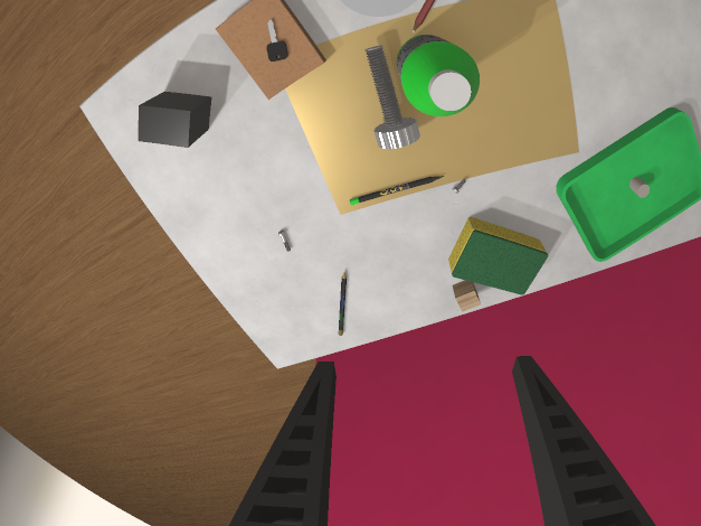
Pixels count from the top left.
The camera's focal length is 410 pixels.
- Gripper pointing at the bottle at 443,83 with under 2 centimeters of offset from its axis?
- No.
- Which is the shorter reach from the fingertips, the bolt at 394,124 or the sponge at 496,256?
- The bolt.
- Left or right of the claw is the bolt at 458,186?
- Right.
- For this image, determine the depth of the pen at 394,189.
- 48.8 centimeters.
